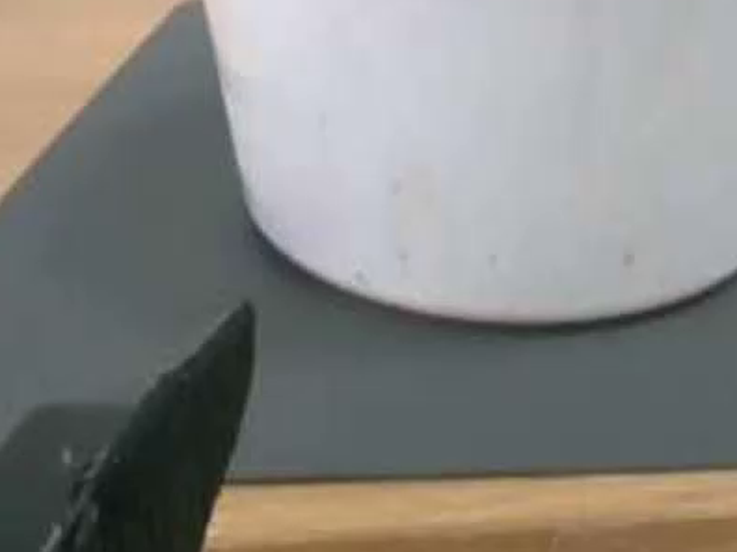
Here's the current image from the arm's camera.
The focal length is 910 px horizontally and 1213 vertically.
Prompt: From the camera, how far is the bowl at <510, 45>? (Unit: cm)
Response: 23.1 cm.

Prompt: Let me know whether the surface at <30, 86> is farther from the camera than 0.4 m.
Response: Yes.

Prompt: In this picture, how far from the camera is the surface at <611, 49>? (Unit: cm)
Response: 23.1 cm.

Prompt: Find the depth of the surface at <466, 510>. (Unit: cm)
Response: 21.4 cm.

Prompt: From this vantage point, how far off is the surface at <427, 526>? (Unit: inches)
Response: 8.3 in.

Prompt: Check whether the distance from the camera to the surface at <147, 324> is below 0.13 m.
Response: No.

